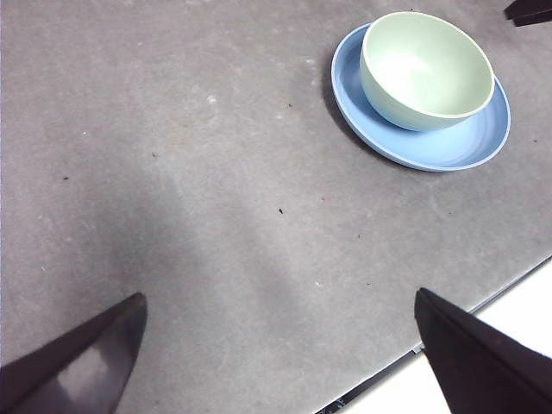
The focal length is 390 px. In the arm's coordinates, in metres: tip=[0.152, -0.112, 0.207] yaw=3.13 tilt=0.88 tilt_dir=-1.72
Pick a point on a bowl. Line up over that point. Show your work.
Bowl: pixel (428, 77)
Spot straight below the gripper: (244, 373)
Gap right in the image ≈ 0.199 m
Gap up in the image ≈ 0.320 m
Image right, in the arm's axes = (cos(yaw), sin(yaw)) = (cos(3.13), sin(3.13)) = (-1.000, 0.012)
Image up, in the arm's axes = (-sin(yaw), cos(yaw)) = (-0.012, -1.000)
Move = gap right × image right + gap up × image up = 0.199 × (-1.000, 0.012) + 0.320 × (-0.012, -1.000) = (-0.203, -0.318) m
Goal = tip + move = (0.152, -0.112) + (-0.203, -0.318) = (-0.051, -0.430) m
Length of the move = √((-0.203)² + (-0.318)²) = 0.377 m
Lined up before the move (within 0.02 m)? 0.377 ≥ 0.02, so no
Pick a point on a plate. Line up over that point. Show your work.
Plate: pixel (467, 144)
Spot straight below the gripper: (244, 373)
Gap right in the image ≈ 0.227 m
Gap up in the image ≈ 0.228 m
Image right, in the arm's axes = (cos(yaw), sin(yaw)) = (cos(3.13), sin(3.13)) = (-1.000, 0.012)
Image up, in the arm's axes = (-sin(yaw), cos(yaw)) = (-0.012, -1.000)
Move = gap right × image right + gap up × image up = 0.227 × (-1.000, 0.012) + 0.228 × (-0.012, -1.000) = (-0.230, -0.225) m
Goal = tip + move = (0.152, -0.112) + (-0.230, -0.225) = (-0.078, -0.337) m
Length of the move = √((-0.230)² + (-0.225)²) = 0.322 m
Lined up before the move (within 0.02 m)? 0.322 ≥ 0.02, so no
